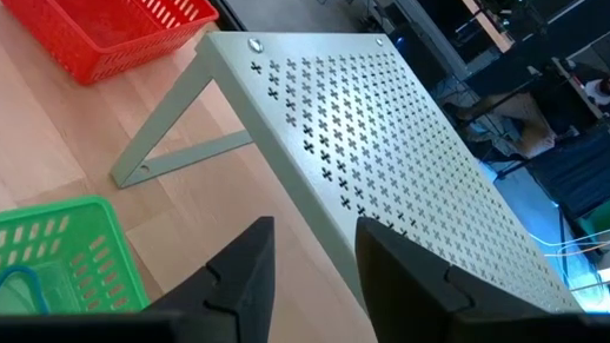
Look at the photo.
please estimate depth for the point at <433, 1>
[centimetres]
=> 280.9 centimetres
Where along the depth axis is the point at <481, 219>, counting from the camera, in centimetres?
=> 29.5 centimetres
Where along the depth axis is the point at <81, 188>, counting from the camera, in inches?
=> 10.1 inches
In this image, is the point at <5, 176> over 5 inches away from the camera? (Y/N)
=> Y
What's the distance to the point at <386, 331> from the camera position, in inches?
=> 3.3 inches
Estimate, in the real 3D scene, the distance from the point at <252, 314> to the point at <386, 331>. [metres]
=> 0.034 metres
